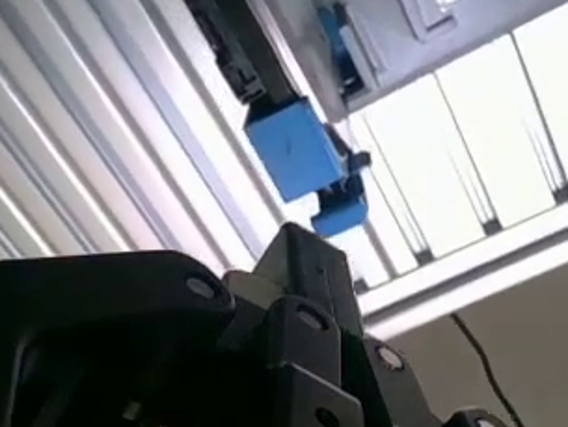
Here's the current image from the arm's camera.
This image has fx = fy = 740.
Query: Any idea how far the point at (140, 371) is from the point at (486, 69), in mm? No need to be exact.
Result: Approx. 297 millimetres.
Query: Estimate the camera's range to the point at (67, 105). Report lengths in mm. No need to be exact.
Result: Approx. 372 millimetres.
Query: Camera distance of the point at (140, 371), in mm? No need to be exact.
Result: Approx. 102 millimetres.
Query: Report the point-to-point distance between the point at (216, 261) and the disk at pixel (226, 4). Report lengths in mm. No need to be exact.
Result: Approx. 225 millimetres.
